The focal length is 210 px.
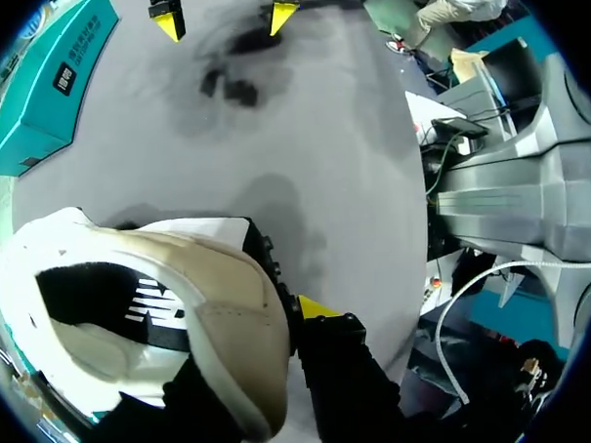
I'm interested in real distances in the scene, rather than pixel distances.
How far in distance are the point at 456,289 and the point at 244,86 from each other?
0.979 metres

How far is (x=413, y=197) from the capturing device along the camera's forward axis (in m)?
0.315

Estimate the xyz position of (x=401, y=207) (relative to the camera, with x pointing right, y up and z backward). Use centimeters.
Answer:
(17.3, 2.3, -30.9)

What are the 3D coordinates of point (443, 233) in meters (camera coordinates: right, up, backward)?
(0.548, -0.045, -0.625)

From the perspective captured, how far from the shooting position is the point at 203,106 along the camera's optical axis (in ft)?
0.767

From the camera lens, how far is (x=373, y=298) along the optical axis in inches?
12.03

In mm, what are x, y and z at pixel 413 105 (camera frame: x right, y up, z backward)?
(421, 408, -560)

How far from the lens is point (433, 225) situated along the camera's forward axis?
0.629 m

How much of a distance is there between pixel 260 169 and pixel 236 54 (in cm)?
20.3

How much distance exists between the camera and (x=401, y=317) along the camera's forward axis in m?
0.324

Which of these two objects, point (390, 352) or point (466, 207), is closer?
point (390, 352)

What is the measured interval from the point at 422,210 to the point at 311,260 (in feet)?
0.732

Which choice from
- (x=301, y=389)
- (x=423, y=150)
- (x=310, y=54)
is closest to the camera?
(x=310, y=54)

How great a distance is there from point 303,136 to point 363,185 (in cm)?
11.3

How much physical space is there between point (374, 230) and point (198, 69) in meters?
0.368

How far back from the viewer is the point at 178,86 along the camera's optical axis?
22.1 centimetres

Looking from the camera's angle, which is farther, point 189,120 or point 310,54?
point 310,54

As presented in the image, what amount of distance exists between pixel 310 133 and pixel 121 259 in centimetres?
26.5

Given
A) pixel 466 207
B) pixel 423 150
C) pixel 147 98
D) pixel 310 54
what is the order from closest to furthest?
pixel 147 98, pixel 310 54, pixel 466 207, pixel 423 150

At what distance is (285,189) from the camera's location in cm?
26.6

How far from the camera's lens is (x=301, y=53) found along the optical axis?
259 millimetres

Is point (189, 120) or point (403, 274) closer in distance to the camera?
point (189, 120)

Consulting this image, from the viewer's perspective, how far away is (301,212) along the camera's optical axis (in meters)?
0.272
